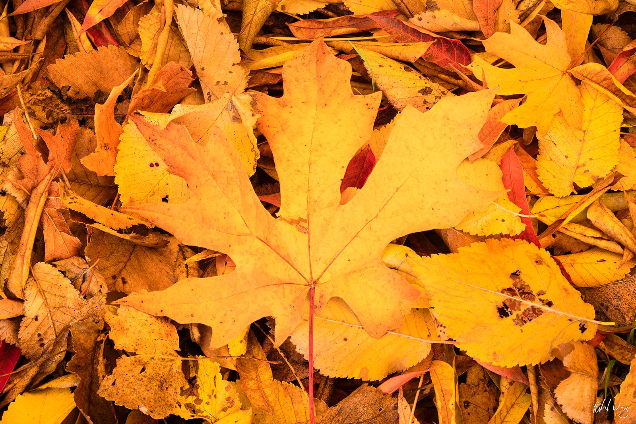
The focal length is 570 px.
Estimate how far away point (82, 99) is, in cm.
24.9
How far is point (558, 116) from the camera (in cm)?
22.8
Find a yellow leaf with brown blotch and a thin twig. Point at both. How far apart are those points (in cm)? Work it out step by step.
Yellow leaf with brown blotch: pixel (505, 302), depth: about 21.3 cm
Thin twig: pixel (25, 112), depth: about 24.4 cm
Offset across the image: about 21.1 cm
Depth offset = 24.4 - 21.3 = 3.1 cm
Straight-line distance = sqrt(offset across the image^2 + depth offset^2) = sqrt(21.1^2 + 3.1^2) = 21.3 cm
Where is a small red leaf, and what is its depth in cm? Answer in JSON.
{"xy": [435, 51], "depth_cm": 24.1}
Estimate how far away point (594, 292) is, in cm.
22.5
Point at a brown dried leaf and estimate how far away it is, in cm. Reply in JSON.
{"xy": [92, 72], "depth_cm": 24.6}
